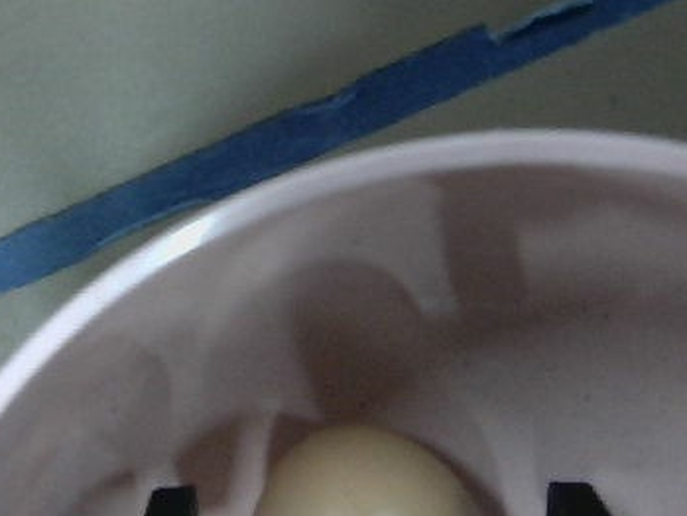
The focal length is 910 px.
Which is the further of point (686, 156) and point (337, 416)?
point (337, 416)

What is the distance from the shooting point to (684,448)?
16.5cm

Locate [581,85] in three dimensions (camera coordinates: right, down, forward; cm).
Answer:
(4.2, -3.1, 16.2)

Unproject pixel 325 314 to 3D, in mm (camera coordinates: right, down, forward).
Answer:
(-3, 10, 158)

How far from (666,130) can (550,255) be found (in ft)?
0.128

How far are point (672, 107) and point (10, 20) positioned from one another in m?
0.118

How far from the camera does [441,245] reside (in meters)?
0.148

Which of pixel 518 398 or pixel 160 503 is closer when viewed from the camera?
pixel 160 503

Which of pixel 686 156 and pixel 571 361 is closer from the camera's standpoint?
pixel 686 156

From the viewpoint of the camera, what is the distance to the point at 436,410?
17.0 centimetres

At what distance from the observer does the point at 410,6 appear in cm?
15.8

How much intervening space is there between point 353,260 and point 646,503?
7.2 centimetres

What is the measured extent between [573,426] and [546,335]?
0.019 metres

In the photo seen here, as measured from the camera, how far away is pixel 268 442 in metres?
0.168

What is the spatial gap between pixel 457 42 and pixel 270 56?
0.108 feet

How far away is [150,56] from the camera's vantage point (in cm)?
15.8

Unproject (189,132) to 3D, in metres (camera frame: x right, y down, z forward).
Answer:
(-0.028, -0.022, 0.162)

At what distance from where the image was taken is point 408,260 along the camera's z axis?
0.498 feet

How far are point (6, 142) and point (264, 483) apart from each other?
78 mm

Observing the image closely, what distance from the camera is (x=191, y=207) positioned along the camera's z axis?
16.6cm

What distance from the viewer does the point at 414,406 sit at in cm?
16.9

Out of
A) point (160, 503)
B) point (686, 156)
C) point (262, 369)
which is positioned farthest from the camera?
point (262, 369)

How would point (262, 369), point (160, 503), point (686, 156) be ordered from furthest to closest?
point (262, 369) > point (160, 503) > point (686, 156)
